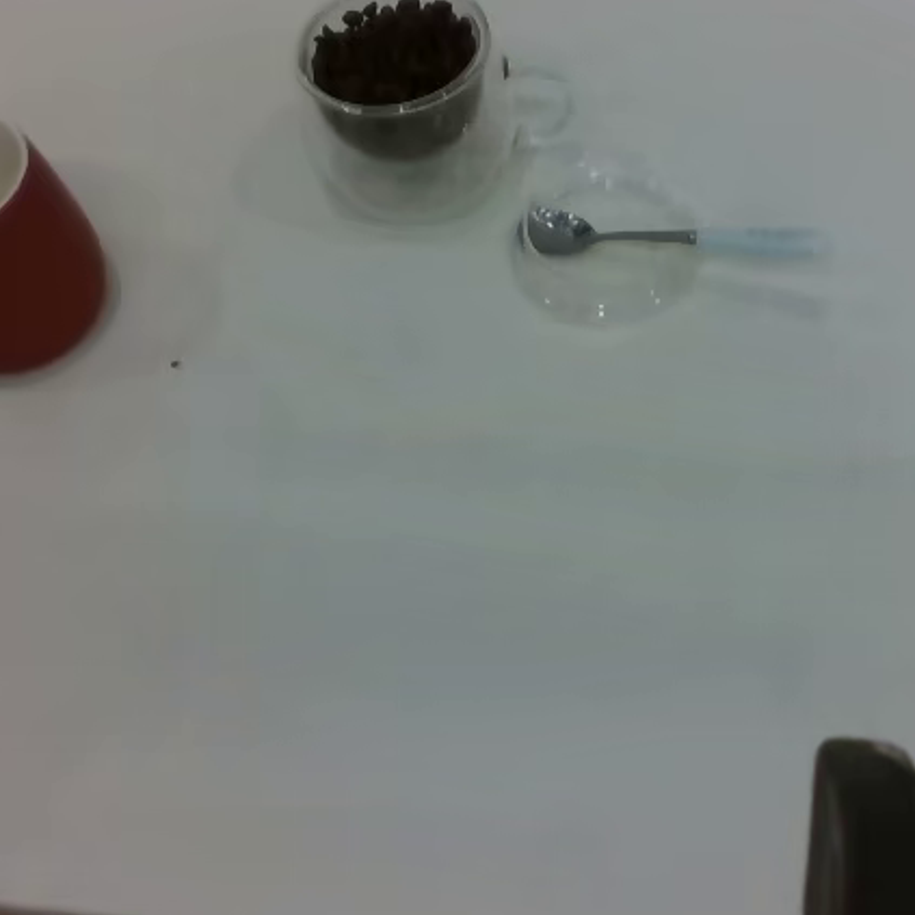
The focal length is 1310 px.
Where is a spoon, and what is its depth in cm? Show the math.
Position in the image: (559, 232)
Endpoints: (526, 229), (821, 254)
Apparent size = sqrt((821 - 526)**2 + (254 - 229)**2) = 296 px
Actual size ~ 13.5 cm
Distance from the camera = focal length * actual size / apparent size = 1310 * 13.5 / 296 = 59.7 cm
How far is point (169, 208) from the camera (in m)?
0.633
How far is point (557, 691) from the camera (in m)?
0.496
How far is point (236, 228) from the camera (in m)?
0.624
